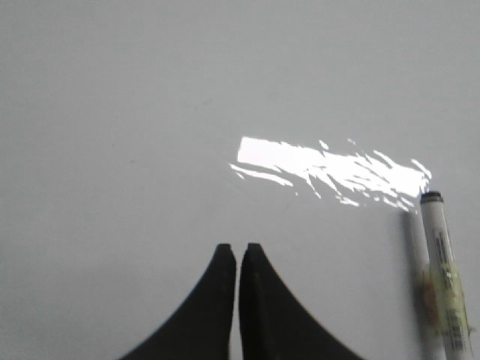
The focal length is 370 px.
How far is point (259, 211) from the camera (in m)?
0.264
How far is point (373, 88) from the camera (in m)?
0.331
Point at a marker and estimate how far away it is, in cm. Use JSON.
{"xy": [444, 271], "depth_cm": 24.5}
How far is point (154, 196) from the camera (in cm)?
25.5
